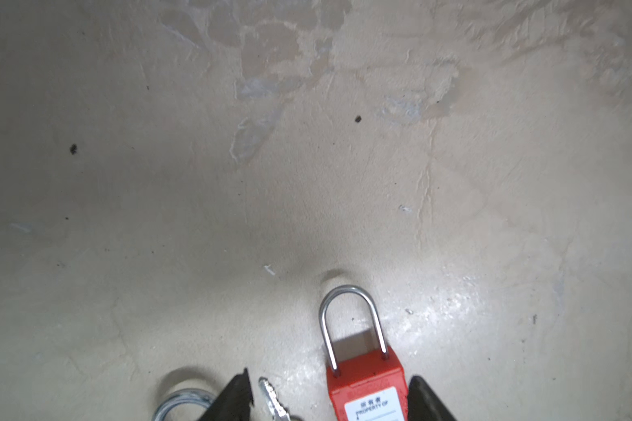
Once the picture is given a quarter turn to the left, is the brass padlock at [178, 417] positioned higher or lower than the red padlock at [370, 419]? lower
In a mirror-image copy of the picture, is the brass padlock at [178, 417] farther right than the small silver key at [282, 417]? yes
